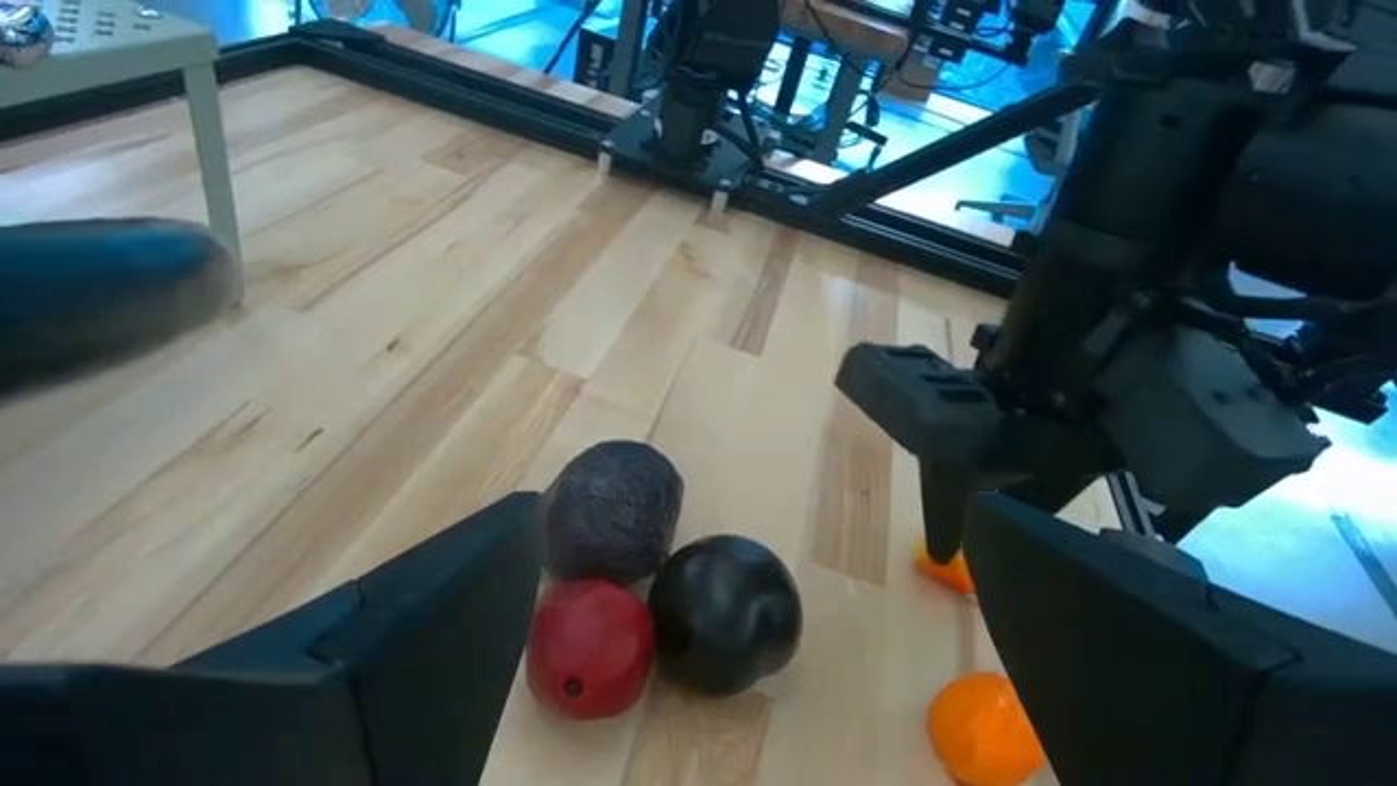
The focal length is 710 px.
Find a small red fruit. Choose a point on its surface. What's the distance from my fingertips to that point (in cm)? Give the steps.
Where the fingertips would meet: at (768, 523), depth ≈ 11.0 cm
Small red fruit: at (594, 629), depth ≈ 23.4 cm
Forward = object depth − fingertip depth = 23.4 − 11.0 = 12.4 cm
Right of the fingertips ≈ -4.6 cm
Down from the fingertips ≈ 5.7 cm
Straight-line distance = √(forward² + right² + down²) = √(12.4² + (-4.6)² + 5.7²) = 14.4 cm
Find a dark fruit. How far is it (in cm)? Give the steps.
Position in the image: (725, 599)
Opposite edges: (713, 538), (739, 691)
Apparent size = √((739 − 713)² + (691 − 538)²) = 155 px
True size ≈ 5.5 cm
Distance from the camera = focal length × true size ÷ apparent size = 710 × 5.5 ÷ 155 = 25.2 cm
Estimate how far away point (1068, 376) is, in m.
0.261
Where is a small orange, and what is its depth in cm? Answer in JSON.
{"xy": [983, 734], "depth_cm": 26.0}
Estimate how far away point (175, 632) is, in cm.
24.3
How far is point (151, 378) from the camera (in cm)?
32.7
